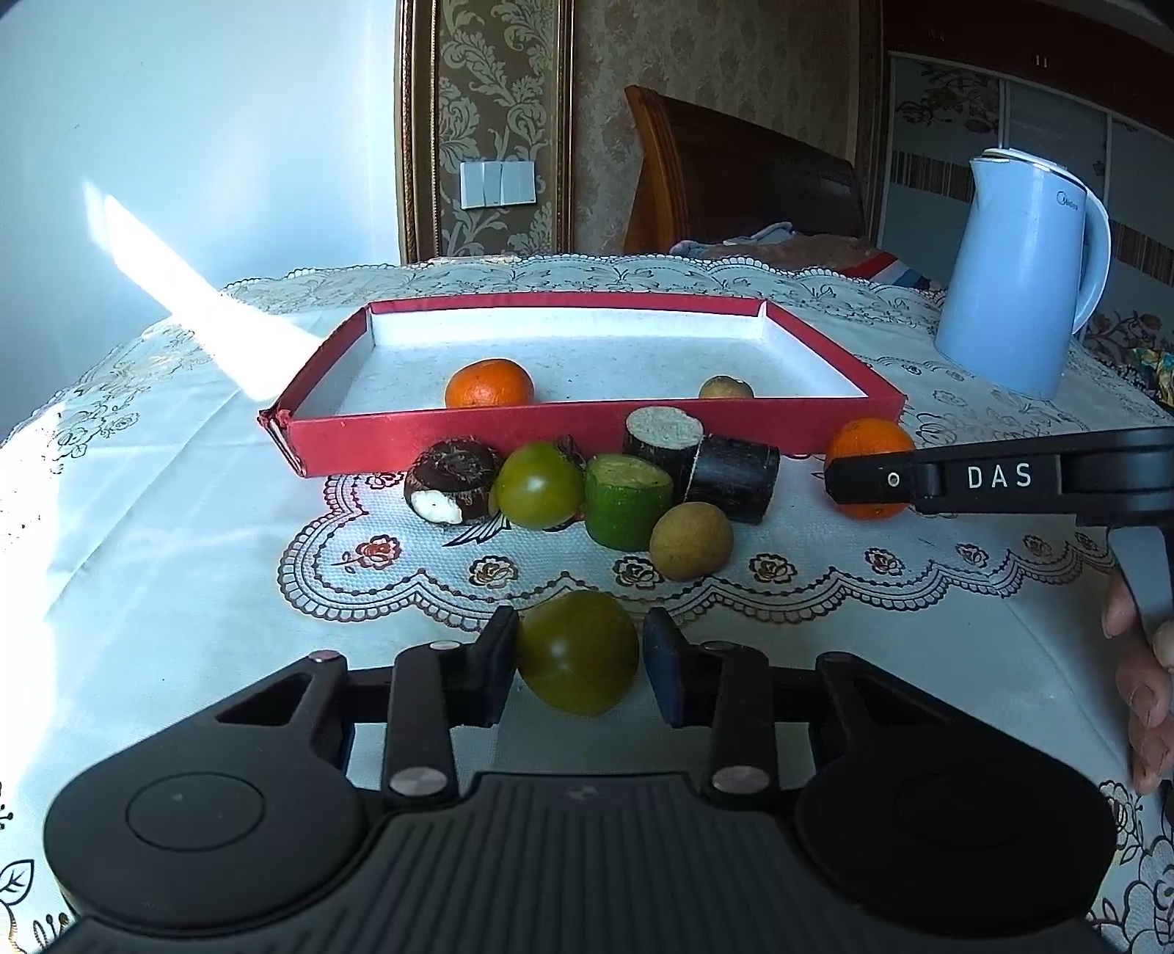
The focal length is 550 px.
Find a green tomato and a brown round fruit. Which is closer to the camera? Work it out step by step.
Green tomato: pixel (577, 652), depth ~ 12.9 cm
Brown round fruit: pixel (690, 540), depth ~ 18.4 cm
Comparison: 12.9 < 18.4
Closer to the camera: green tomato
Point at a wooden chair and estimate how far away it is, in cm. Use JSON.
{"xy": [734, 190], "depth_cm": 136.4}
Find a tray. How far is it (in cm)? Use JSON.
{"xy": [588, 432], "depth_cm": 23.8}
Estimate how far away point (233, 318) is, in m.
0.487
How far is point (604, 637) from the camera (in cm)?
13.1
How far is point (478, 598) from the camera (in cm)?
18.4
